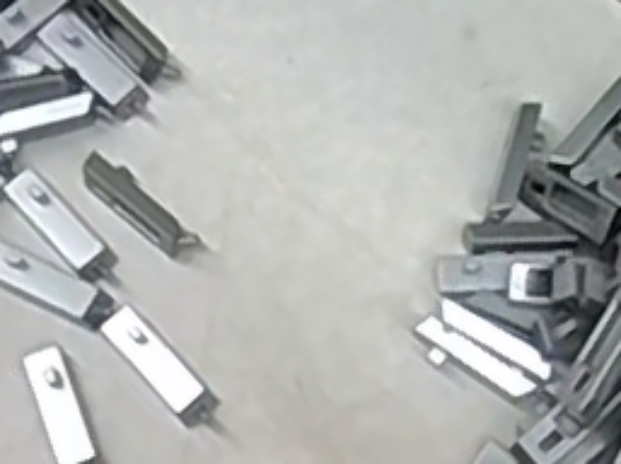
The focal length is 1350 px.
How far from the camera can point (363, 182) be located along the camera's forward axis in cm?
26.7

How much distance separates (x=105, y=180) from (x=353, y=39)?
58 mm

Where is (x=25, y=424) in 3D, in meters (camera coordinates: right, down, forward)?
(-0.052, 0.035, 0.252)

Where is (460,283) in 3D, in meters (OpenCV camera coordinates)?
(0.028, 0.010, 0.254)

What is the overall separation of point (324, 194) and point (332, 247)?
1.1cm

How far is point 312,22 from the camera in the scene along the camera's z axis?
27.8 centimetres

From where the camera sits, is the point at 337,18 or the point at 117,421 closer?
the point at 117,421

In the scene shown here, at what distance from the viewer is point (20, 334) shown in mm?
258

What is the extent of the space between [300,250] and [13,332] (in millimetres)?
56

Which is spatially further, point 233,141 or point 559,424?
point 233,141

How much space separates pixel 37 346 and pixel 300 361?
49 millimetres

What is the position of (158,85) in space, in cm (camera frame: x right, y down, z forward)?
(-3.0, -2.9, 27.5)

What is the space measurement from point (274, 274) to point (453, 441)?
0.154 feet

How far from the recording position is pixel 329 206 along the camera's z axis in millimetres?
266

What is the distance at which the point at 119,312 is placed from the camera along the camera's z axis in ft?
0.846

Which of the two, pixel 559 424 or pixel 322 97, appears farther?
pixel 322 97

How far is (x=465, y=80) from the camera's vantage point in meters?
0.273

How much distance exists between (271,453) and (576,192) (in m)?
0.076

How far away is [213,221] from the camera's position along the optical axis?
0.870 feet

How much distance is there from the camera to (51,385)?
0.253 m

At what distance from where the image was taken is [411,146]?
269 millimetres
